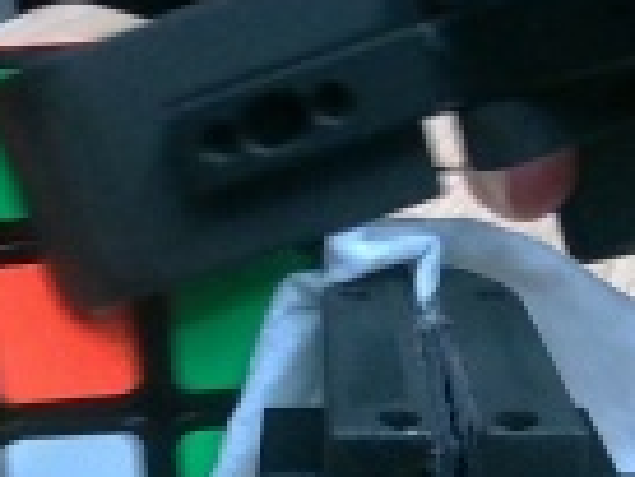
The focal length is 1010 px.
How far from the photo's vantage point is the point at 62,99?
0.07 meters

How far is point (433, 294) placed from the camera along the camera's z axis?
11.9cm

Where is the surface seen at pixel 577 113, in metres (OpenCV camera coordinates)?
(0.019, -0.009, 0.074)

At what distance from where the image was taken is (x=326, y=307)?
0.365 ft

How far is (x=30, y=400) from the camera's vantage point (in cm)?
8.8

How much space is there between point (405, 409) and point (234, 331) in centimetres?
1.8

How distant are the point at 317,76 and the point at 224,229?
0.01 m

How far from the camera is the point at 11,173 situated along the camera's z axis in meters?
0.08

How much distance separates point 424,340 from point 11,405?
45 millimetres

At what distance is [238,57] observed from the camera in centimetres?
7.5

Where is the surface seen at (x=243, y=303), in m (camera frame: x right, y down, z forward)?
(-0.006, 0.006, 0.088)

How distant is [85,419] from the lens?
0.09 m

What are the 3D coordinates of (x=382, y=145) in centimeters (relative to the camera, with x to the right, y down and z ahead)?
(0.5, -0.7, 7.7)

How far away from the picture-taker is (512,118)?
2.87 inches

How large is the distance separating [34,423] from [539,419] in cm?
4.6

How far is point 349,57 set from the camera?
7.3 cm

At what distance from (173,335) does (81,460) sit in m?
0.01
